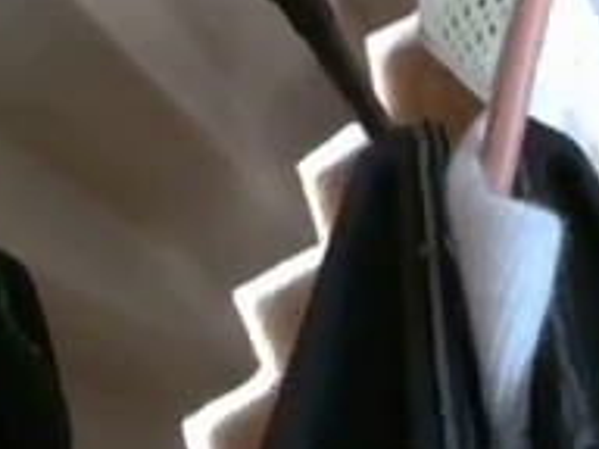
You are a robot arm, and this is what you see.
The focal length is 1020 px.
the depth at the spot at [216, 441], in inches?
50.9
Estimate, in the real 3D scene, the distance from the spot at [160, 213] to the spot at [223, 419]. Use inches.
15.1
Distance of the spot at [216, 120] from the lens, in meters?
1.050
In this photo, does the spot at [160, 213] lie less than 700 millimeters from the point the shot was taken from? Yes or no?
No.
